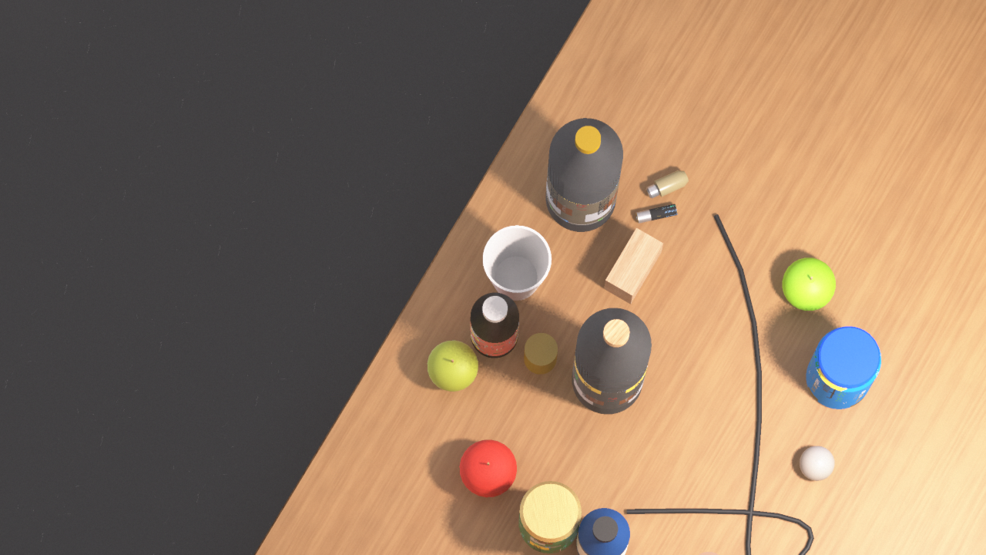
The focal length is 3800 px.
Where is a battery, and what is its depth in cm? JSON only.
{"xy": [656, 213], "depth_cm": 471.7}
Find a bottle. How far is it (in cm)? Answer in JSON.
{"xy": [583, 174], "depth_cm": 447.7}
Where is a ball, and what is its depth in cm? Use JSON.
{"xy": [816, 463], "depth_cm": 462.6}
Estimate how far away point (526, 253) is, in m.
4.70
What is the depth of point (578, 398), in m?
4.68
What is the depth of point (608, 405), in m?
4.62
